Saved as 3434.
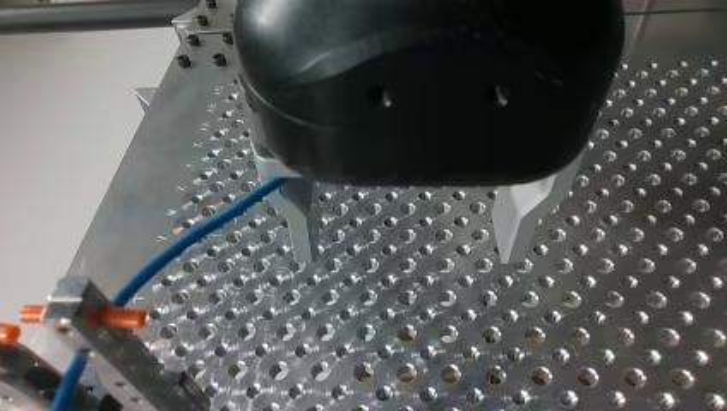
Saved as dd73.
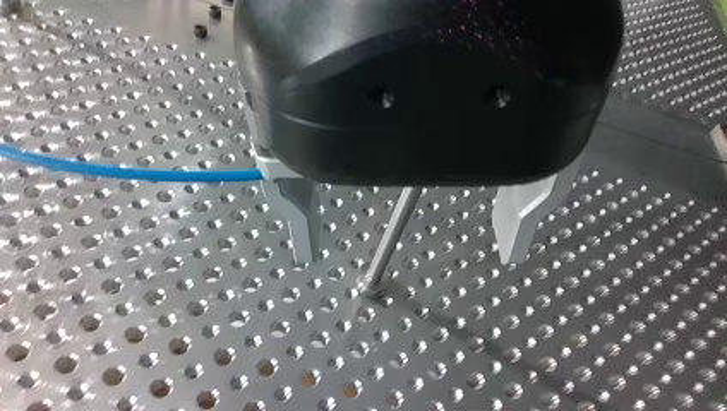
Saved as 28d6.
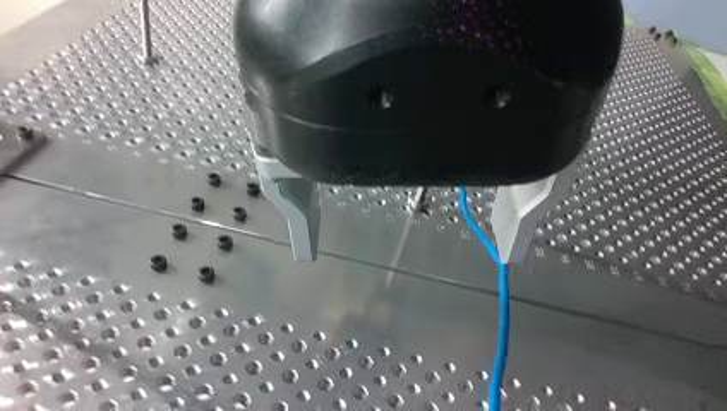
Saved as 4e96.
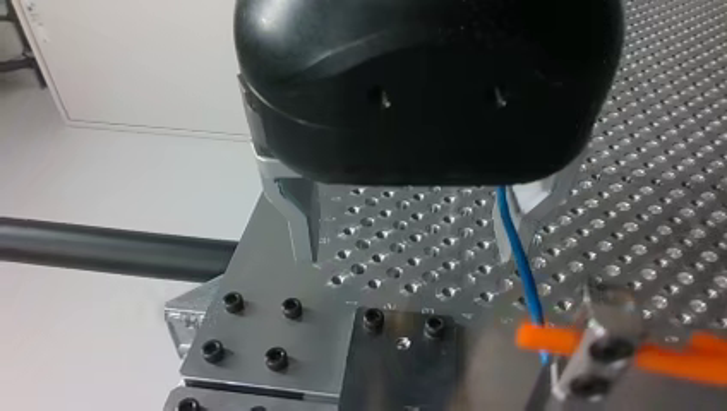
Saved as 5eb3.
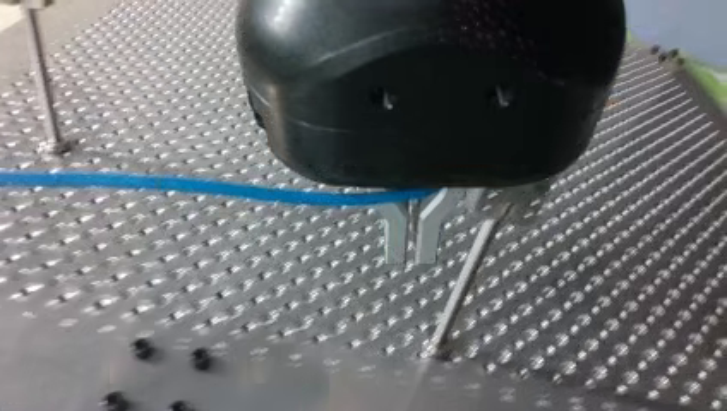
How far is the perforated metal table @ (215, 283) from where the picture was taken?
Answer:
12.2 inches
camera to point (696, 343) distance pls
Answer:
13.8 inches
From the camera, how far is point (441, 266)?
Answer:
14.0 inches
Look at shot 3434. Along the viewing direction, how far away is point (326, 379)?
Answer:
9.7 inches
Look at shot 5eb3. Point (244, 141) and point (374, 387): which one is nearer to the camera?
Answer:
point (374, 387)
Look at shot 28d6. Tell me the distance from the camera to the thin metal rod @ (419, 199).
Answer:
16.5 inches
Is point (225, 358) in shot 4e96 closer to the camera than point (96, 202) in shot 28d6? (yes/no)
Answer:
yes
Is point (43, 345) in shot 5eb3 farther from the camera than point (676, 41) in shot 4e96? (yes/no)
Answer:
no
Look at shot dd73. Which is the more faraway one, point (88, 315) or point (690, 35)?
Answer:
point (690, 35)
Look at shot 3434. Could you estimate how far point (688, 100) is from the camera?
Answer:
13.6 inches
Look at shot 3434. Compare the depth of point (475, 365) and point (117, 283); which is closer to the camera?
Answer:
point (475, 365)
